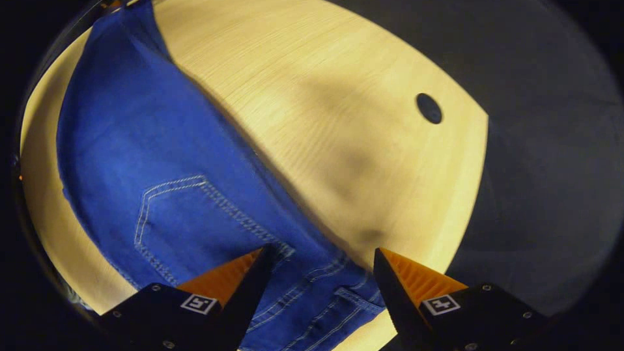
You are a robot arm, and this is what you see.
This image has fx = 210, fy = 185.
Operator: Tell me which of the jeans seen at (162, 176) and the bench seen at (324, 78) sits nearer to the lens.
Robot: The jeans, it seems.
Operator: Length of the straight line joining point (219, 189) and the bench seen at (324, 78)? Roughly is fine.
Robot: Around 18 cm.
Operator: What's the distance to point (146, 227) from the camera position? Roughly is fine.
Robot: Roughly 14 cm.
